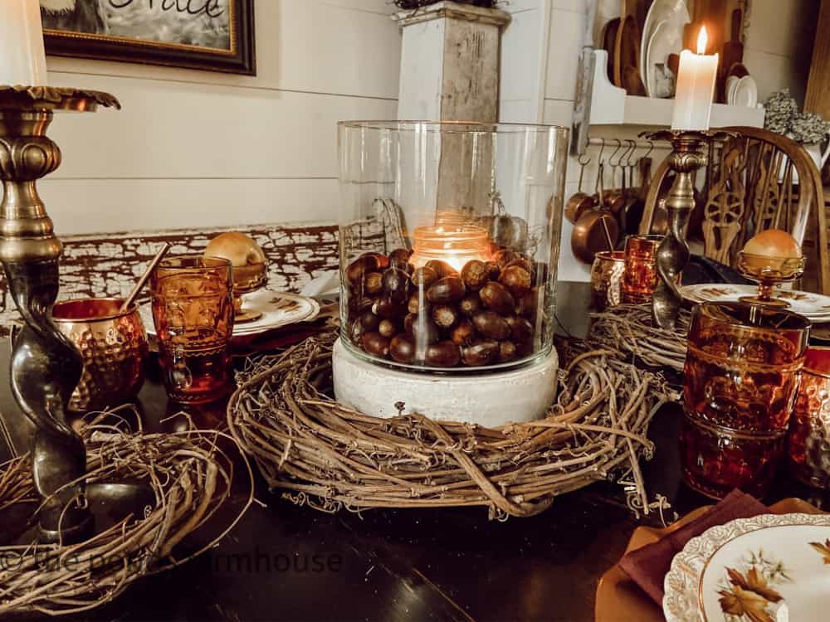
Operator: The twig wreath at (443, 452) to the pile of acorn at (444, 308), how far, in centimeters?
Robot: 14.3
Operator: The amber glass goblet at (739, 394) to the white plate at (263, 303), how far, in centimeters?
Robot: 64.0
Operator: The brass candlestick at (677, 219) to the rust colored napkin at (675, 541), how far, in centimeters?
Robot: 53.5
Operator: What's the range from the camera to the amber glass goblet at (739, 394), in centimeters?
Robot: 69.4
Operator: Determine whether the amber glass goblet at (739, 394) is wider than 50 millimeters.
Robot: yes
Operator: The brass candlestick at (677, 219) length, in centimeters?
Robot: 23.1
